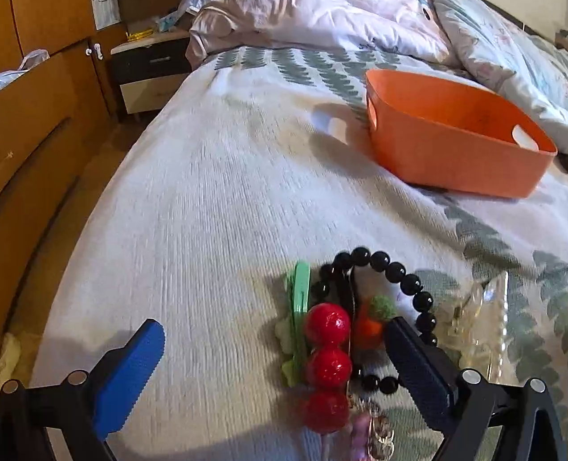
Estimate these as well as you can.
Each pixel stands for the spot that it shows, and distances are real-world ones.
Operator: Length of the straight line joining the spot at x=372, y=160 and the spot at x=455, y=131?
Robot: 8.0 cm
Operator: Let me know whether the spot at x=249, y=388 is farther from the camera than 6 cm. Answer yes or no.
Robot: yes
Operator: What's the distance from my viewpoint to the spot at x=455, y=131?
Robot: 16.3 cm
Operator: From this vantage point, how far off is the spot at x=372, y=160?
Robot: 22.6 cm
Operator: Which has more distance from the camera: the spot at x=410, y=117 or the spot at x=77, y=328?
Robot: the spot at x=410, y=117
Operator: The spot at x=474, y=72 — depth?
Robot: 50.2 cm
Operator: Quick one: depth of the spot at x=353, y=438?
Robot: 9.3 cm
